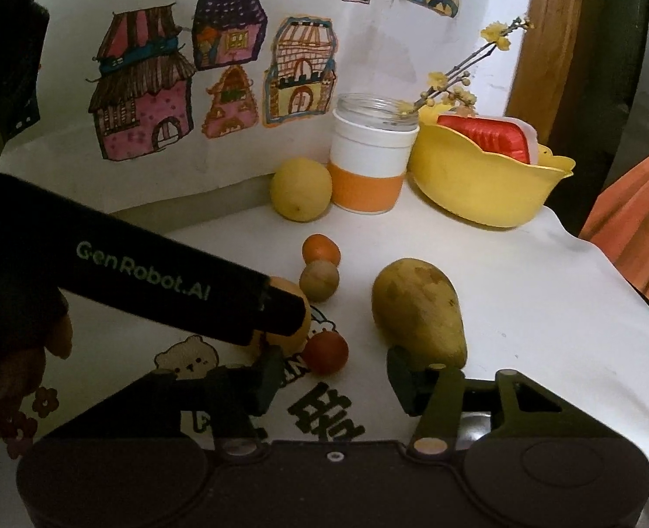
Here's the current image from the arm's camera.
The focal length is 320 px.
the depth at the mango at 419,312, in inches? 6.6 inches
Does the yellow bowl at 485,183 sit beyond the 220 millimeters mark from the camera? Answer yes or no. yes
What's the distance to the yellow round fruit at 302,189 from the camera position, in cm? 27.5 centimeters
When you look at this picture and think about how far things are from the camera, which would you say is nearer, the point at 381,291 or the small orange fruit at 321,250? the point at 381,291
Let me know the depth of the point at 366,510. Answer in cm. 3.9 centimeters
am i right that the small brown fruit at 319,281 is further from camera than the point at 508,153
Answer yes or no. no
